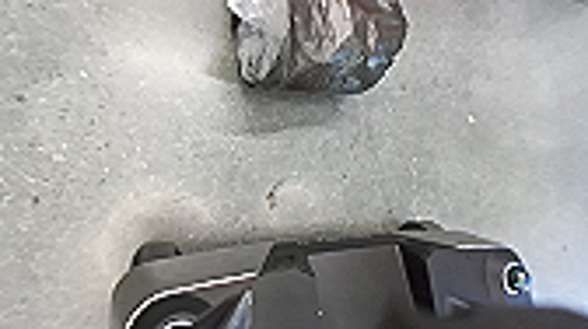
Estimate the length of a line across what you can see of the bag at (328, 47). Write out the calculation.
Actual size ≈ 33.1 cm
Opposite edges: (239, 47), (400, 47)
Apparent size = 400 - 239 = 161 px
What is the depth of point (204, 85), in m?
0.67
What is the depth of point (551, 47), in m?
1.22
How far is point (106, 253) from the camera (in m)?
0.58
